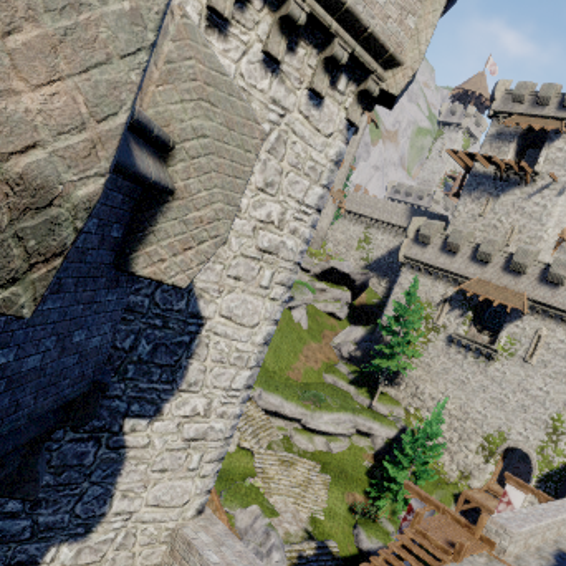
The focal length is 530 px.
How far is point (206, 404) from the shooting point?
9.65 m

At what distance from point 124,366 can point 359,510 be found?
86.2 feet

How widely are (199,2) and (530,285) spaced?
35002 millimetres

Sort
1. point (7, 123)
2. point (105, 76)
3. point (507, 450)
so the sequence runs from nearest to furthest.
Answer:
point (7, 123)
point (105, 76)
point (507, 450)

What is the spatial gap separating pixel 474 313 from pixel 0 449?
39553 millimetres

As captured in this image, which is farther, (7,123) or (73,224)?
(73,224)

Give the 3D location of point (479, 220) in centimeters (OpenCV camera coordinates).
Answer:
(1831, -568, 4765)

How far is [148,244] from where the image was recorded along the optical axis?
206 inches

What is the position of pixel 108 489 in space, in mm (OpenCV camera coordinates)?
(-2784, 3404, 8910)

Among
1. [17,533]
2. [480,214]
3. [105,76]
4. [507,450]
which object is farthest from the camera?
[480,214]

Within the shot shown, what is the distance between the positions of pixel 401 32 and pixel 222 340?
6.19 m

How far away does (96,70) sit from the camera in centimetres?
223

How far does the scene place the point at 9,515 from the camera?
317 inches

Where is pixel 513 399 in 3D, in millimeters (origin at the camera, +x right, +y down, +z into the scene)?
(16818, 8488, 35719)

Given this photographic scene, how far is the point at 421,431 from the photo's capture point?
104 feet

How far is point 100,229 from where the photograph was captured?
4.52 m

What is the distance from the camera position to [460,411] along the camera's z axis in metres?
38.5

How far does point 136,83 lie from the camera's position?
7.63 ft

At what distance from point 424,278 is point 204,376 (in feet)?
122

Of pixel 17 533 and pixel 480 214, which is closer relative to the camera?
pixel 17 533

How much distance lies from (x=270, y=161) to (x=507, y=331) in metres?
33.6

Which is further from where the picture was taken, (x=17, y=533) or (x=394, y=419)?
(x=394, y=419)

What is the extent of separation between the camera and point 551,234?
43.1 m
